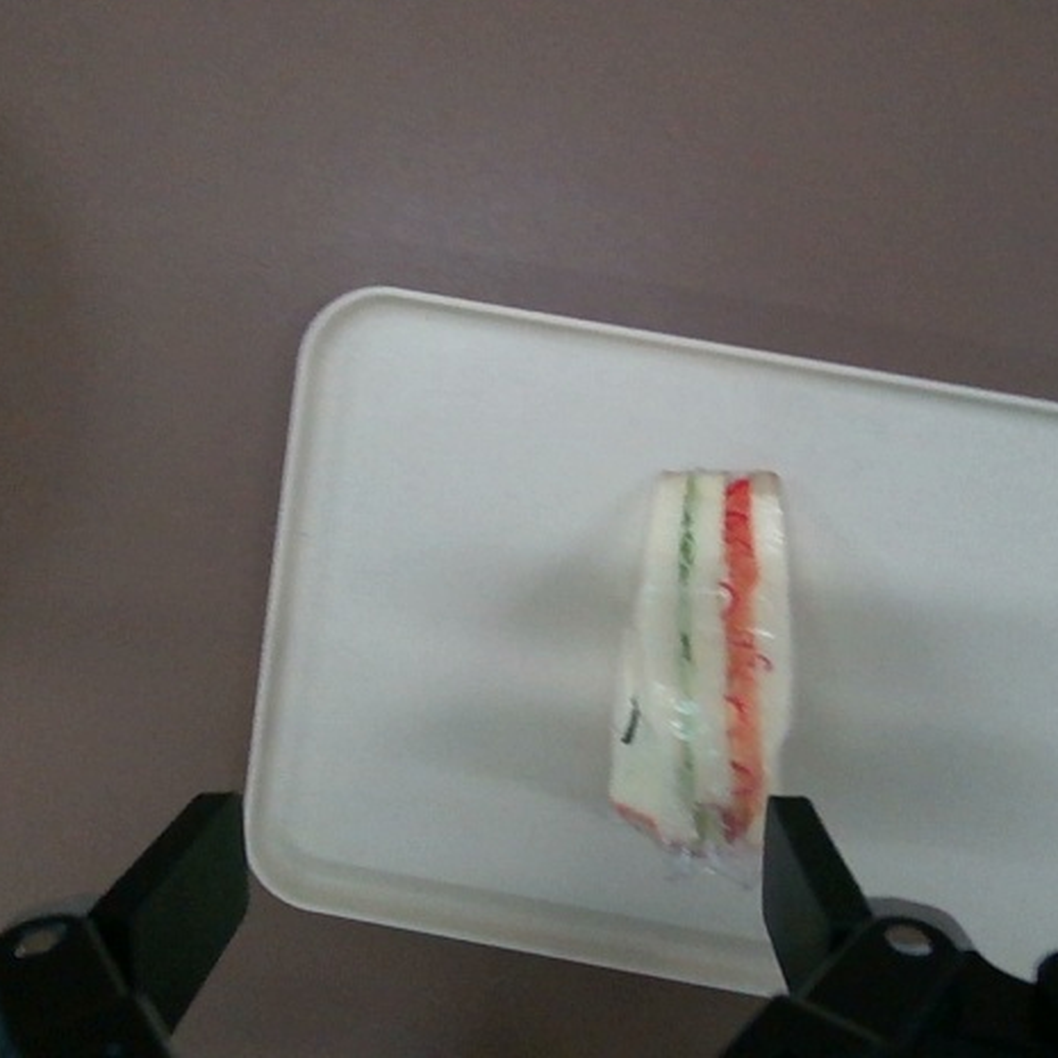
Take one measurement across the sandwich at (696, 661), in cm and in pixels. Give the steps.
Actual span ~ 6.1 cm
Edge pixels: (622, 654), (789, 671)
Span in the image = sqrt((789 - 622)**2 + (671 - 654)**2) = 168 px
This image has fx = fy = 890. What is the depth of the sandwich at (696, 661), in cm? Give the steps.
Distance = focal length * actual span / span in the image = 890 * 6.1 / 168 = 32.3 cm
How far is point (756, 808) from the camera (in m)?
0.315
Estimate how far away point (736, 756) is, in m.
0.314
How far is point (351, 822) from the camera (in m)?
0.380
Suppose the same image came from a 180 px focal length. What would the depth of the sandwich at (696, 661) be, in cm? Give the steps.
Distance = focal length * actual span / span in the image = 180 * 6.1 / 168 = 6.5 cm
